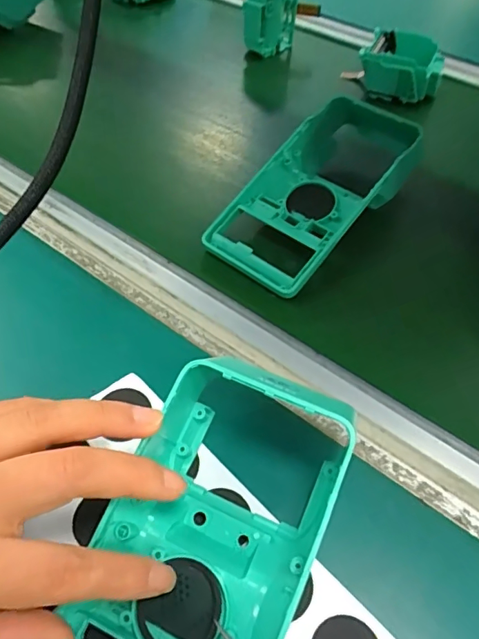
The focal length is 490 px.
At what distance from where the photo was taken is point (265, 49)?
54.3 centimetres

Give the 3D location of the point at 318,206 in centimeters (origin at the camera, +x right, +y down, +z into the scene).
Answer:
(5.9, -8.4, 36.6)

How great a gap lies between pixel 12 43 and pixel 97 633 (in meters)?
0.630

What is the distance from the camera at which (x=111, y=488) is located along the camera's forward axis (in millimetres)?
180

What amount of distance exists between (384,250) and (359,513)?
211 millimetres

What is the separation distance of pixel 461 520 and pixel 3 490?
20.4cm

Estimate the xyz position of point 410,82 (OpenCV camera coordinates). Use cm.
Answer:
(16.3, -22.7, 47.2)

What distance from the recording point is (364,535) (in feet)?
0.773

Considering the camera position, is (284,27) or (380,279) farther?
(284,27)

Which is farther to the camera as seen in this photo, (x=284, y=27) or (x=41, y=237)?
(x=284, y=27)

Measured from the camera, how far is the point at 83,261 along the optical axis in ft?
1.115

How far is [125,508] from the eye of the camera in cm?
20.3

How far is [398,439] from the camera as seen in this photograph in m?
0.264

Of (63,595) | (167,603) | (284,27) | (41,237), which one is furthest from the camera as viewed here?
(284,27)

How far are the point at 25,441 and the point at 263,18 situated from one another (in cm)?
50.0

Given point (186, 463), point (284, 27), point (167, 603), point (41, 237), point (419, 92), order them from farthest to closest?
point (284, 27), point (419, 92), point (41, 237), point (186, 463), point (167, 603)

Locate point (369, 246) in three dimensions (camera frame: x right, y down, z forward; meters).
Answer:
(0.099, -0.056, 0.376)

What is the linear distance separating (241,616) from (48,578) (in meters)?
0.075

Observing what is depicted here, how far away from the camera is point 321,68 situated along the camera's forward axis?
585 millimetres

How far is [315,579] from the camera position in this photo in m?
0.215

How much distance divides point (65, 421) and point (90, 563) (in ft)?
0.166

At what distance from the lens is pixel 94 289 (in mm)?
323

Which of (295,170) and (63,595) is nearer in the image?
(63,595)
